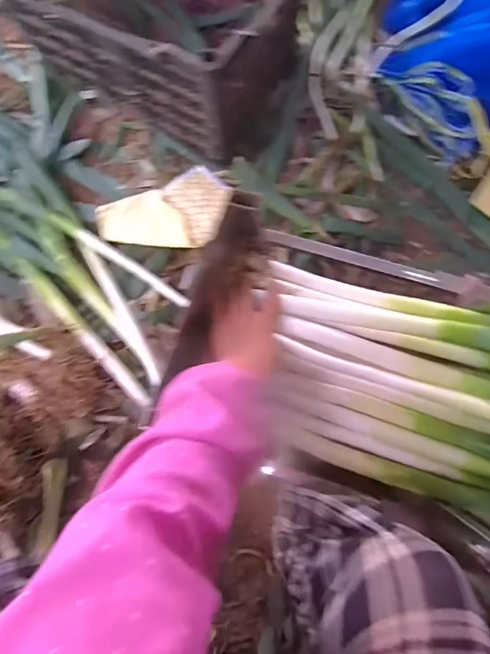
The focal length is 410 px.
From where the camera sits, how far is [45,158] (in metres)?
0.808

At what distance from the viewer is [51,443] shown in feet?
2.352

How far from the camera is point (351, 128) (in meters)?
0.794

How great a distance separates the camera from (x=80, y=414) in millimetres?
706

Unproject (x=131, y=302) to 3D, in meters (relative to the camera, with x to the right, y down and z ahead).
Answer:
(-0.207, -0.049, 0.764)

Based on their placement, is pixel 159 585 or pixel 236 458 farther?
pixel 236 458

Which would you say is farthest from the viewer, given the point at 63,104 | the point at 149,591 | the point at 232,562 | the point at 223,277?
the point at 63,104

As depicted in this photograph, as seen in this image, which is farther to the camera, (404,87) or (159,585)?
(404,87)

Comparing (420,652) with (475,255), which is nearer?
(420,652)

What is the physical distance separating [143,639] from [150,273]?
2.077 feet

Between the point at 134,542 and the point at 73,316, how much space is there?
1.914ft

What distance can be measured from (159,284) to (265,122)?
16.08 inches

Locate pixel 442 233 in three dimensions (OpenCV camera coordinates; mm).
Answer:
(393, -188, 787)

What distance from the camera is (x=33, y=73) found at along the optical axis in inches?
33.40

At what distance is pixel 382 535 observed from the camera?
35.4cm

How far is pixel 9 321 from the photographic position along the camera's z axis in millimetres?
750

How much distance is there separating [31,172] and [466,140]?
2.853 ft

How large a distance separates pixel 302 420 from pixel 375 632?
300 mm

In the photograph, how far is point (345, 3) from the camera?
2.857 feet

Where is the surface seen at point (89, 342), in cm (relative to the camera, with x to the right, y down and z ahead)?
(-27.4, 2.4, 75.1)

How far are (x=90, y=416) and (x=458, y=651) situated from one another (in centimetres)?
58.4

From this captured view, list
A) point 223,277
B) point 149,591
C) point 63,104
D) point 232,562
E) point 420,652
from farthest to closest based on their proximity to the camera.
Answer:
point 63,104
point 232,562
point 223,277
point 420,652
point 149,591

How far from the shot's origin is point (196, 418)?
1.273 ft
